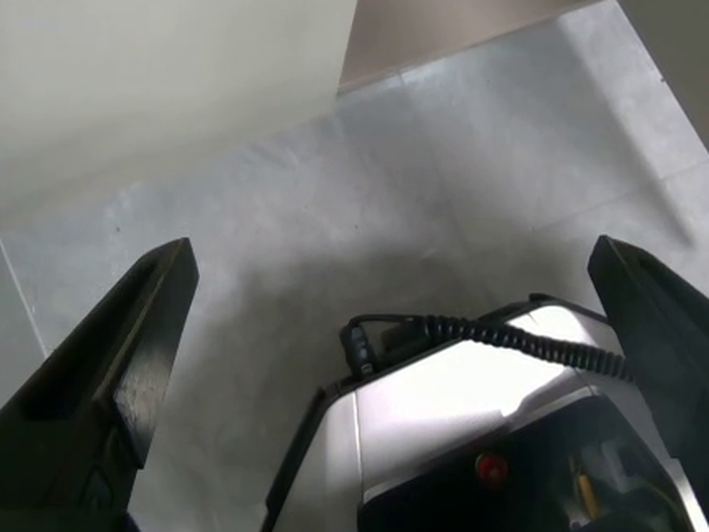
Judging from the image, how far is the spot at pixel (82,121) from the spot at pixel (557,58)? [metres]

About 0.651m apart.

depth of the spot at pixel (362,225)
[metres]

0.732m from the camera.

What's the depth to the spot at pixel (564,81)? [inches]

The camera is 30.6in from the spot at pixel (564,81).

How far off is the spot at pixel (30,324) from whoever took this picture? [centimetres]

The depth is 66.7cm.

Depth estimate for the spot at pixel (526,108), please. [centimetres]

76.7cm from the camera.

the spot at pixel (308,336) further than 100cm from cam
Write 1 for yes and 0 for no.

0

